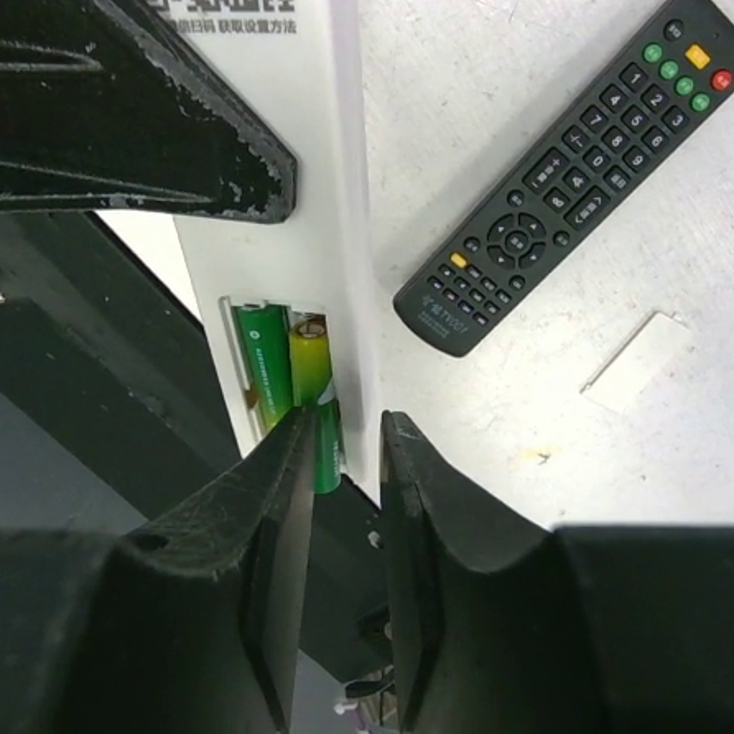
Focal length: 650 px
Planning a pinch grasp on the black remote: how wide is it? 47 mm
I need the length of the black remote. 183 mm
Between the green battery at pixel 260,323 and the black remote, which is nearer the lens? the green battery
